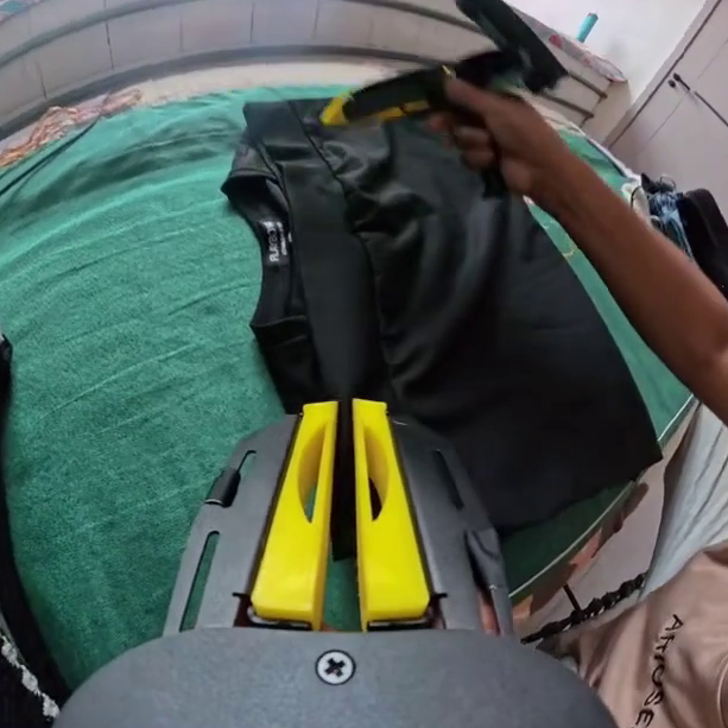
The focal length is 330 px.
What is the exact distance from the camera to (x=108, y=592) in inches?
6.49

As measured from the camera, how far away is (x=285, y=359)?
26.6cm

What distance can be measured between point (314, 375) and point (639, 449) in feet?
1.201

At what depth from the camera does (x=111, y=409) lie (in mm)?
231

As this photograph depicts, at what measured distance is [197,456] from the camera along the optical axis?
233mm

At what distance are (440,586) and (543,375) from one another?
1.011 ft

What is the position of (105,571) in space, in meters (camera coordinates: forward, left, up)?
(0.172, 0.196, -0.150)

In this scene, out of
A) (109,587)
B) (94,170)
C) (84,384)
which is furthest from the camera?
(94,170)

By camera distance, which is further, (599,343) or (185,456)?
(599,343)

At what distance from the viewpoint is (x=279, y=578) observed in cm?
6.0

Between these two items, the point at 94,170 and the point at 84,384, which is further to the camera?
the point at 94,170

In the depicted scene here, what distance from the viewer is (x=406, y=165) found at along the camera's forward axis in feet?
1.452

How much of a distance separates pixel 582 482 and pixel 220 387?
33.5cm

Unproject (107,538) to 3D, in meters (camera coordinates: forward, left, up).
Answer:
(0.184, 0.197, -0.126)

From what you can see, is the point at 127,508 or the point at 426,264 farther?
the point at 426,264

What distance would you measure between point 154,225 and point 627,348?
67.6 centimetres

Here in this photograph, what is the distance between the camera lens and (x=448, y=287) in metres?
0.351

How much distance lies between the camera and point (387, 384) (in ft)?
0.930

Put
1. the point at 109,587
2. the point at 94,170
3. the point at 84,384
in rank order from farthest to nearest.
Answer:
the point at 94,170 > the point at 84,384 > the point at 109,587

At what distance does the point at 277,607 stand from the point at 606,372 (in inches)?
16.41

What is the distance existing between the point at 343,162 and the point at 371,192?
7.2cm

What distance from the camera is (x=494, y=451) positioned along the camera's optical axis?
266 millimetres

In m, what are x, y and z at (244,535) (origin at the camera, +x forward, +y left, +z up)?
(0.069, 0.028, -0.040)
